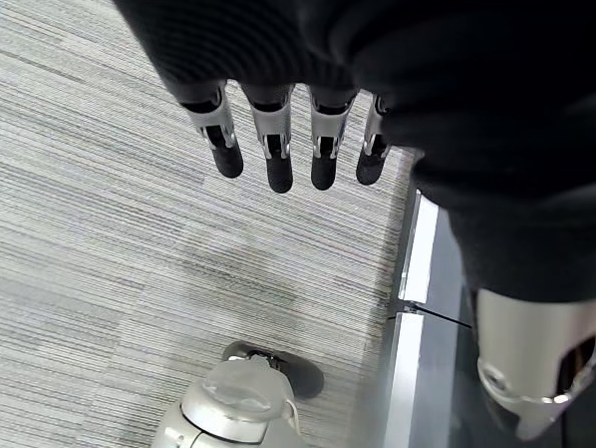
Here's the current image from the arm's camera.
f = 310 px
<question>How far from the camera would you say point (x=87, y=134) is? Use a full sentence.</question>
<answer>The estimated depth of point (x=87, y=134) from the camera is 59.5 centimetres.</answer>
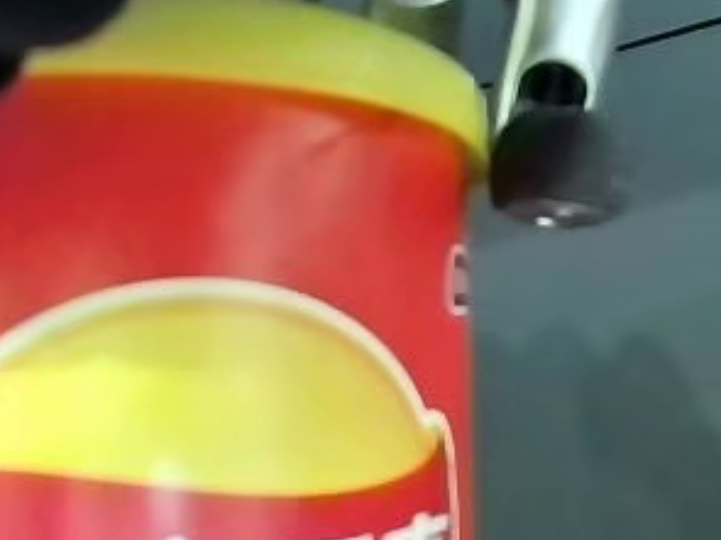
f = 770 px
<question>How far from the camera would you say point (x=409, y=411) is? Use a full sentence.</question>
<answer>The estimated depth of point (x=409, y=411) from the camera is 6.8 centimetres.</answer>
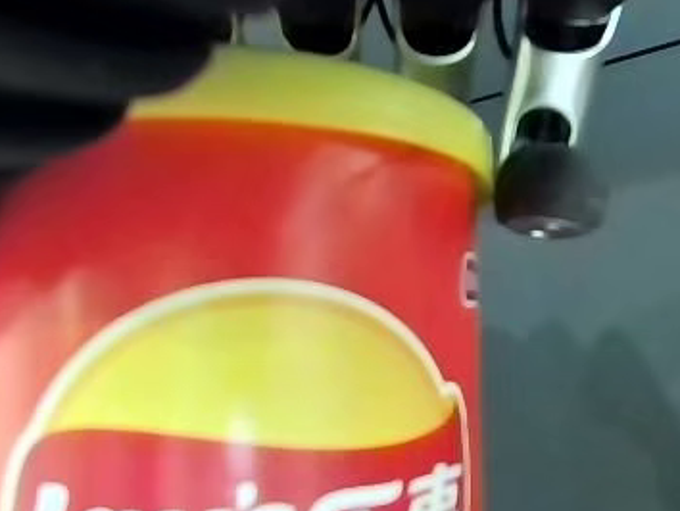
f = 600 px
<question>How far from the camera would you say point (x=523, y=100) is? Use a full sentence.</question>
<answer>The estimated depth of point (x=523, y=100) from the camera is 10.0 centimetres.</answer>
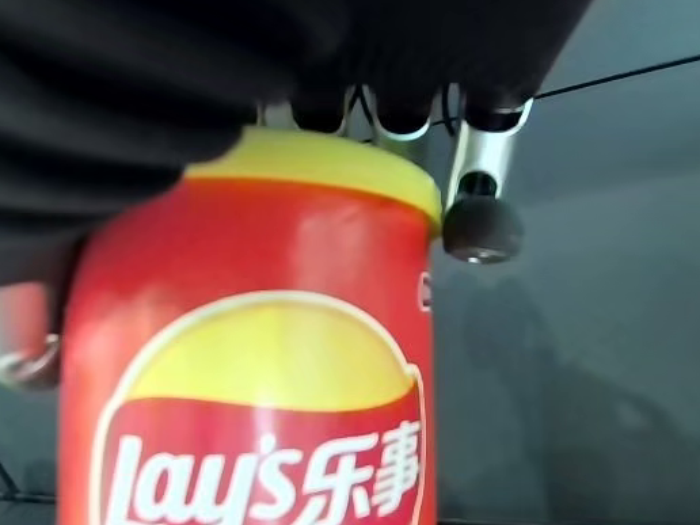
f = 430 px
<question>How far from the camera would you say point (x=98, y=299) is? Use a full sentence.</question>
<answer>The estimated depth of point (x=98, y=299) from the camera is 6.5 centimetres.</answer>
